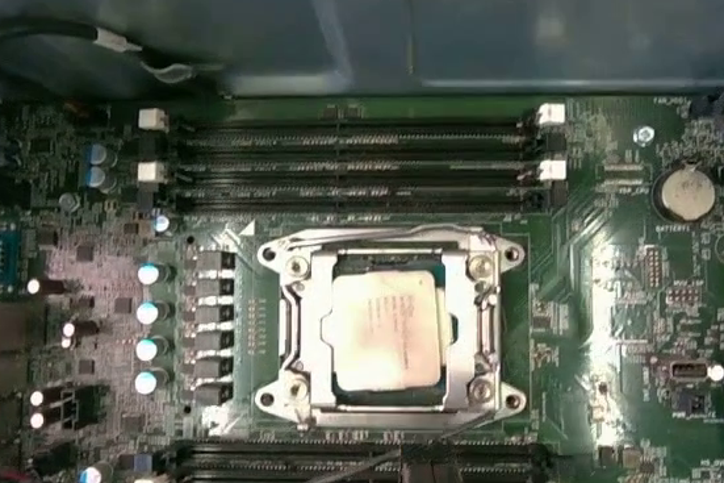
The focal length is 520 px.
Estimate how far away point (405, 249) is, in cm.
19.9
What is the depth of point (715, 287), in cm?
19.9
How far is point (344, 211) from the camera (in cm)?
20.1
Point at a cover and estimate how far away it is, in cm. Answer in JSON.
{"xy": [472, 323], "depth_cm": 19.3}
